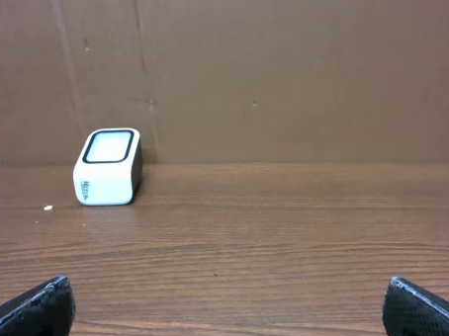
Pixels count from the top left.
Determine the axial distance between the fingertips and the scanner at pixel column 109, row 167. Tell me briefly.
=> Estimated 37.8 cm.
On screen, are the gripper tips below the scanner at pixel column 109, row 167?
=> Yes.
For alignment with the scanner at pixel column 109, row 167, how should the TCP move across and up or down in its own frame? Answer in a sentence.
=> It's 18.2 cm to the left and 11.9 cm down in the gripper's frame.
